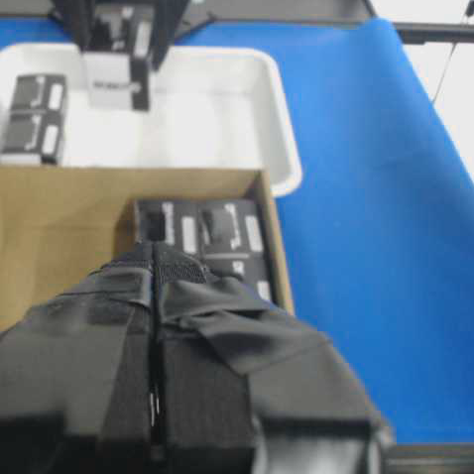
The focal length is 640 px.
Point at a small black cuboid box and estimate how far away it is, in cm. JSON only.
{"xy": [34, 134], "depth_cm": 53.6}
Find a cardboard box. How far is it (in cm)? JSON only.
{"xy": [50, 223], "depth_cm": 53.8}
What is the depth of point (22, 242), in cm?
52.6
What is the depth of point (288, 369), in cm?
9.0
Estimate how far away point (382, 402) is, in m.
0.46
